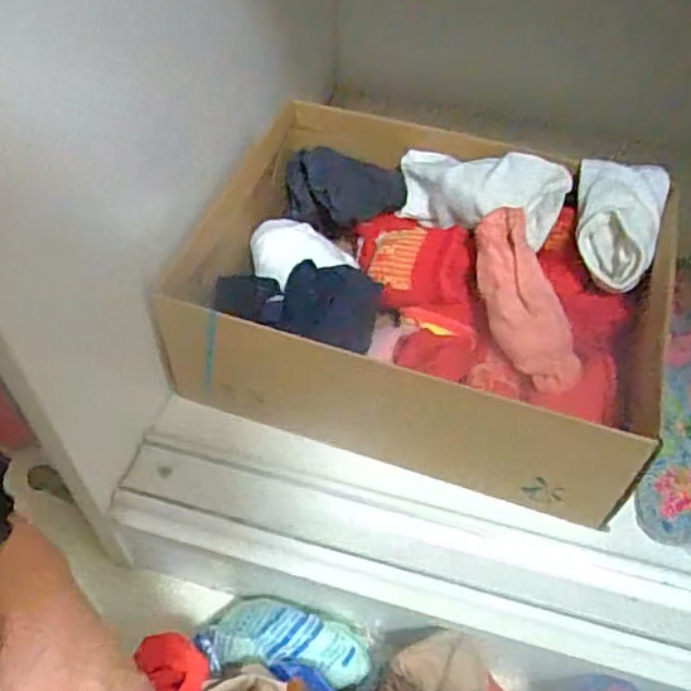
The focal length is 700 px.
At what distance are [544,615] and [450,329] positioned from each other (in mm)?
225

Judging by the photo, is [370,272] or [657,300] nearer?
[657,300]

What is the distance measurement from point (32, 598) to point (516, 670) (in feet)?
1.192

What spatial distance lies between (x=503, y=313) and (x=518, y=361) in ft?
0.121

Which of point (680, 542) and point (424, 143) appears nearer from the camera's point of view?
point (680, 542)

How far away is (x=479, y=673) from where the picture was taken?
1.570 feet

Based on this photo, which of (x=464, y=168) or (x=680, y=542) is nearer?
(x=680, y=542)

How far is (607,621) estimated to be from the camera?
1.490 ft

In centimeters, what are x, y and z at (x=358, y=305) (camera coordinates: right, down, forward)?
(1.1, -3.2, 56.2)

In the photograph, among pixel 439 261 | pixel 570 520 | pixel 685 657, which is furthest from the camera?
pixel 439 261

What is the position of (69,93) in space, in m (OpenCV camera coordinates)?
(-0.190, -0.173, 0.484)

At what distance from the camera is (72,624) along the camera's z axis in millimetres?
315

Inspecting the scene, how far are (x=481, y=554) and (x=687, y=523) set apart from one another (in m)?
0.143

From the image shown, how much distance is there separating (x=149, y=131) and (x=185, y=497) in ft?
0.878

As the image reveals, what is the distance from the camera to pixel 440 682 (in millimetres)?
467

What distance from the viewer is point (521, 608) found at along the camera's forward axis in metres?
0.457

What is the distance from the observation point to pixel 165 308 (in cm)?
47.2

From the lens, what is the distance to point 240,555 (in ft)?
1.570

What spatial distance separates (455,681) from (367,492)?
13.7cm

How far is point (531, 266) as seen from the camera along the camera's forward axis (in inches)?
20.10

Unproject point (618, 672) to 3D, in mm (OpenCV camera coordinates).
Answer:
(175, 210, 451)

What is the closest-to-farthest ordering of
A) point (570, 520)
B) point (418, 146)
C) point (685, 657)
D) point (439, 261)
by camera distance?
point (685, 657) < point (570, 520) < point (439, 261) < point (418, 146)

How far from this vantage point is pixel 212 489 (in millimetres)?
501
